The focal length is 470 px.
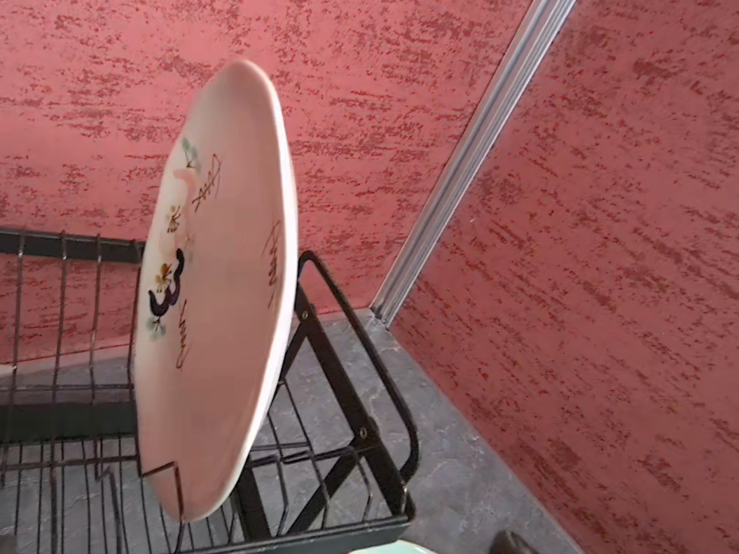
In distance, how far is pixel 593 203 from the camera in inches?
26.83

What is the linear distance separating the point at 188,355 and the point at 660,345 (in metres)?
0.584

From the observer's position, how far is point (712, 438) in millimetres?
620

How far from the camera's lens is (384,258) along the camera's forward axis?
0.826 m

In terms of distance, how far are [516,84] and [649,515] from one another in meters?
0.534

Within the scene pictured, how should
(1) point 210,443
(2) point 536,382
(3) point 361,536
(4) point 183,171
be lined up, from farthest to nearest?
1. (2) point 536,382
2. (4) point 183,171
3. (3) point 361,536
4. (1) point 210,443

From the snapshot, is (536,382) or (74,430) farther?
(536,382)

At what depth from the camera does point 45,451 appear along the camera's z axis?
37.6 cm

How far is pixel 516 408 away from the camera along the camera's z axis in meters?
0.763

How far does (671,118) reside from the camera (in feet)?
2.053

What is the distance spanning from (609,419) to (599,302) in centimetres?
13.8

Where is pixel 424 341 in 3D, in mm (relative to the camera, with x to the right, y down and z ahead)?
(84, 106, 864)

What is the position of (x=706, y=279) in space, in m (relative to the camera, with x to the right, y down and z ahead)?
(0.346, 0.005, 0.615)

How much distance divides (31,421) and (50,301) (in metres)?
0.140

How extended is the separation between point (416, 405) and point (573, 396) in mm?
199

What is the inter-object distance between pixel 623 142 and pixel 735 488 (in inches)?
14.66

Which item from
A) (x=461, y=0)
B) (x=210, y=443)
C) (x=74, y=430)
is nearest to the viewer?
(x=210, y=443)

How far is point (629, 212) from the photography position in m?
0.657

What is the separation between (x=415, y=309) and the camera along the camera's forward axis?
874 mm

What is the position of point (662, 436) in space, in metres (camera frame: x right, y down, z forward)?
(0.326, 0.176, 0.648)

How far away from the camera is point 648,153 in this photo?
2.107 ft

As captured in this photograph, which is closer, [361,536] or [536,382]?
[361,536]

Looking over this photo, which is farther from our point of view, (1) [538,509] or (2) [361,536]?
(1) [538,509]
